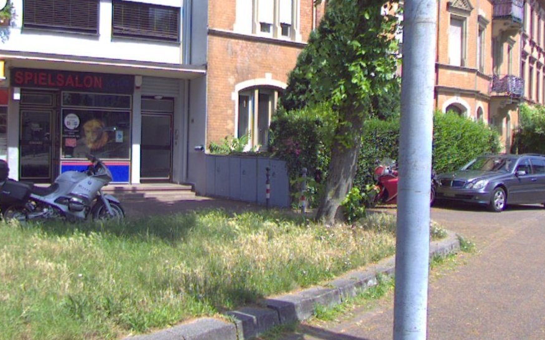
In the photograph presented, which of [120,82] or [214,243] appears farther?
[120,82]

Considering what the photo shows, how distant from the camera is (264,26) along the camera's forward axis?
1965 centimetres

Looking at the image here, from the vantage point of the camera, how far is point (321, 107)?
9729 millimetres

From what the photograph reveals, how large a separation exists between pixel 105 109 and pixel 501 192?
10.7 metres

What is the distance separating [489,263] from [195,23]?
12269mm

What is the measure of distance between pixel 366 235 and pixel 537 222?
250 inches

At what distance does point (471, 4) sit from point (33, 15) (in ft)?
57.2

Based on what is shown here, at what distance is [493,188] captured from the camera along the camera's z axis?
1624 cm

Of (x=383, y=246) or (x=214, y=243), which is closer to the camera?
(x=214, y=243)

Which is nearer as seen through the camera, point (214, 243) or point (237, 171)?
point (214, 243)

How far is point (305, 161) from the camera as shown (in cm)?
1461

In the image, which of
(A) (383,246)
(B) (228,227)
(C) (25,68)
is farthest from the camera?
(C) (25,68)

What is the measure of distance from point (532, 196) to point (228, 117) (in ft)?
27.8

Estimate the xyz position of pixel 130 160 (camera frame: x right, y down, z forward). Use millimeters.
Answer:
(-4161, -284, 17693)

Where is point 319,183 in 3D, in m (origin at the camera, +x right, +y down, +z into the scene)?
(0.71, 0.21, 10.06)

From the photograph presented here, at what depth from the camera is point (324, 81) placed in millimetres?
9209

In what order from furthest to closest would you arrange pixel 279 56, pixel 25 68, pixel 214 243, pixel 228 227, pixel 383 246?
pixel 279 56 → pixel 25 68 → pixel 228 227 → pixel 383 246 → pixel 214 243

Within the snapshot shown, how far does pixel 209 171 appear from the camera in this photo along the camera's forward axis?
57.5ft

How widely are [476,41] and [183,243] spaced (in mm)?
21777

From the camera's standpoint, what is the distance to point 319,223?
9251mm

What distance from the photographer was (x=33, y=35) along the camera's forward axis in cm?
1602

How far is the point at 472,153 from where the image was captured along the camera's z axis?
18.9 meters

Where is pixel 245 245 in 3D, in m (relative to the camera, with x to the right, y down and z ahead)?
(-0.32, 0.81, 7.00)
